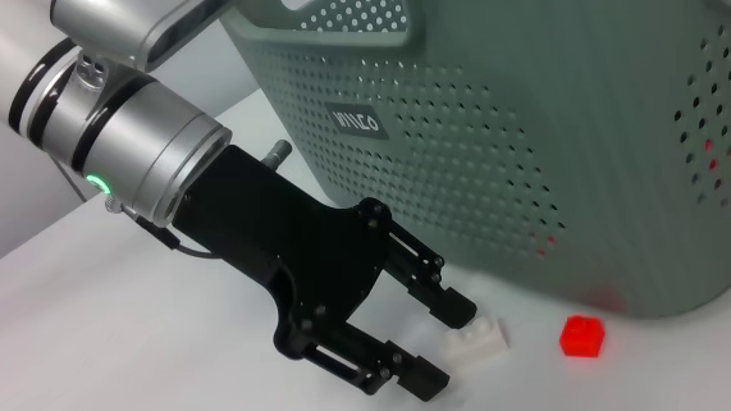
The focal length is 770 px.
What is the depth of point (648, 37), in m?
0.284
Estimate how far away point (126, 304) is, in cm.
58.5
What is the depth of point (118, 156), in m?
0.328
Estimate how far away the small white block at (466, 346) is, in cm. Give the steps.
Real size ≈ 3.2 cm
Edges: (443, 357), (501, 332)
Size in the image = √((501 - 443)² + (357 - 332)²) = 63 px
Distance = focal length · real size / size in the image = 770 · 3.2 / 63 = 39.1 cm
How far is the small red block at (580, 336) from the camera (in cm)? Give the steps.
Real size ≈ 1.9 cm
Edges: (560, 336), (603, 336)
Size in the image = 603 - 560 = 43 px
Distance = focal length · real size / size in the image = 770 · 1.9 / 43 = 34.0 cm
